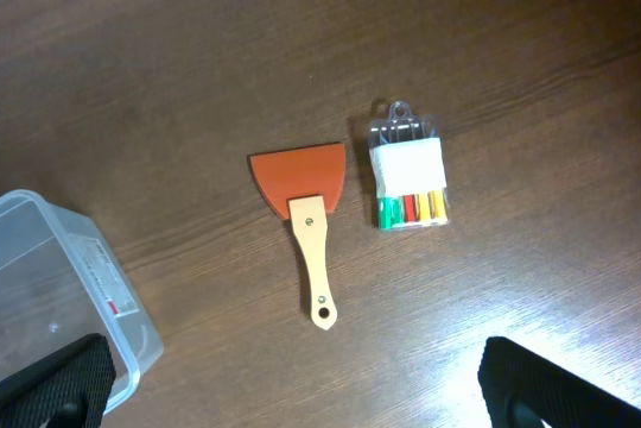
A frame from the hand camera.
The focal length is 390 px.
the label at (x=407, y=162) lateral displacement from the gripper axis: Right 11 cm.
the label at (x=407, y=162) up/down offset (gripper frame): Down 4 cm.
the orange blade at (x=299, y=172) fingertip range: 31 cm.
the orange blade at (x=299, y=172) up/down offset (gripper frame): Down 6 cm.
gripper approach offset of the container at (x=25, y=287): 25 cm.
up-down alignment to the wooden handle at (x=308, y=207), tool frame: Down 8 cm.
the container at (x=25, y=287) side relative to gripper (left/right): Left.
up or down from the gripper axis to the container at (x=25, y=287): Down.
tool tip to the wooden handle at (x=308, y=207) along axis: 28 cm.
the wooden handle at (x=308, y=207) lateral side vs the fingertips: Right.
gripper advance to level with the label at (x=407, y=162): 28 cm.
